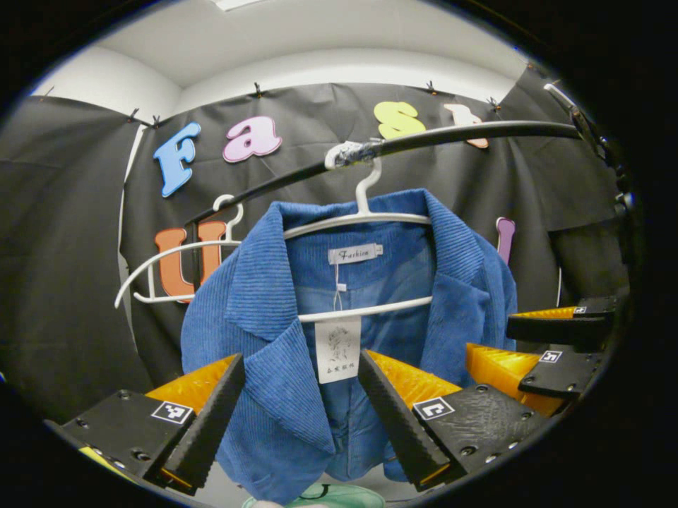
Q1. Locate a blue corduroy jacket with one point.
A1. (268, 282)

